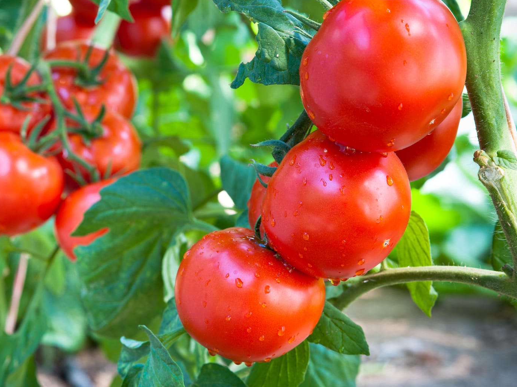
Prompt: The ripe red tomato near (244, 297) — how wide is it in reality? Answer in a sentence.
Response: Measured across, the ripe red tomato near (244, 297) comes to 6.7cm.

Prompt: Which lies at the greater depth: the green leaf near (131, 248) or the ripe red tomato near (244, 297)? Answer in a sentence.
Response: Between the green leaf near (131, 248) and the ripe red tomato near (244, 297), the greater distance from the camera belongs to the green leaf.

